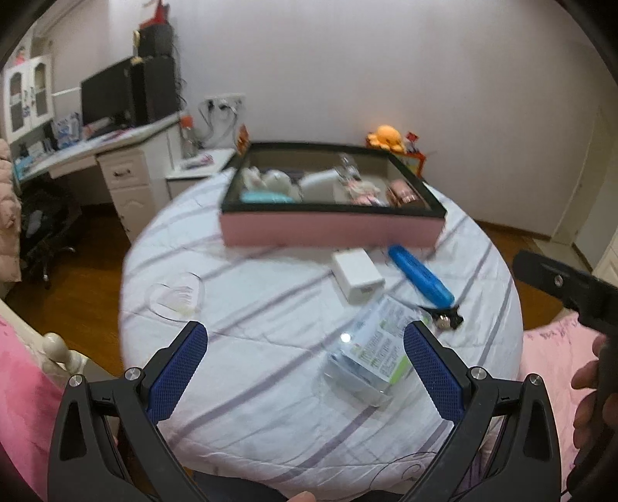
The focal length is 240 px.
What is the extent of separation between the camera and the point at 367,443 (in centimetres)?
12.5

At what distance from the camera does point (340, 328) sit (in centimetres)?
20.1

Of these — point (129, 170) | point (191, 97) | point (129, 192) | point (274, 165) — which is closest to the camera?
point (274, 165)

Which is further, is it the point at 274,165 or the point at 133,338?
the point at 274,165

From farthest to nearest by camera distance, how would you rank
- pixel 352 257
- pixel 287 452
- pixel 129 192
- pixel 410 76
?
pixel 410 76
pixel 129 192
pixel 352 257
pixel 287 452

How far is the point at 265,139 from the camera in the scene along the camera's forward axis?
1.298 metres

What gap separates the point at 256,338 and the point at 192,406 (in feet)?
0.263

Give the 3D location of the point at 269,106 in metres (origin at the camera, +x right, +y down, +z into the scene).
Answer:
(-0.192, -0.847, 1.162)

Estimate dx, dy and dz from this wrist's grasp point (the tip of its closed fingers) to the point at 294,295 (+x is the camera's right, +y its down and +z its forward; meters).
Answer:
(-0.008, 0.004, 0.095)

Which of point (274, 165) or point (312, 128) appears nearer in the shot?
point (274, 165)

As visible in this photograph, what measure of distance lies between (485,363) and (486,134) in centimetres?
179.3

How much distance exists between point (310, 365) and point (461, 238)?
30.2cm

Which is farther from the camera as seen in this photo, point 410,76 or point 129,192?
point 410,76

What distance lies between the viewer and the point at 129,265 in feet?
0.786

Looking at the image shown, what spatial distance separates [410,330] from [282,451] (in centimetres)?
12.0

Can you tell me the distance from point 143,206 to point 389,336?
1.241 meters

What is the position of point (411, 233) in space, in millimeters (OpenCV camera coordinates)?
(135, -27, 276)

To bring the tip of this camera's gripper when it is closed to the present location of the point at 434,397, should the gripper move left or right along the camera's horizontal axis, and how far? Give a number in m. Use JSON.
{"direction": "right", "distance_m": 0.051}

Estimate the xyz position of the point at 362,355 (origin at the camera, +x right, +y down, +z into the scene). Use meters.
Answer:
(0.041, 0.070, 0.151)

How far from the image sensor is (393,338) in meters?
0.162

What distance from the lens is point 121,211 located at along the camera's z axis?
3.251ft

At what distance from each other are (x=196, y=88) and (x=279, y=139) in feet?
2.063

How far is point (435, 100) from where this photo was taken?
1080mm

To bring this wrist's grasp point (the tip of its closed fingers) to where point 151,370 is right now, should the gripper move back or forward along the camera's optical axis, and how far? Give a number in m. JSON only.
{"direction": "back", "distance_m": 0.066}

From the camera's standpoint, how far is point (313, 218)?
257 mm

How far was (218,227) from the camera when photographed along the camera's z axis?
0.970ft

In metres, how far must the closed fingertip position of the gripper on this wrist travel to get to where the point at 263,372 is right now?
0.073
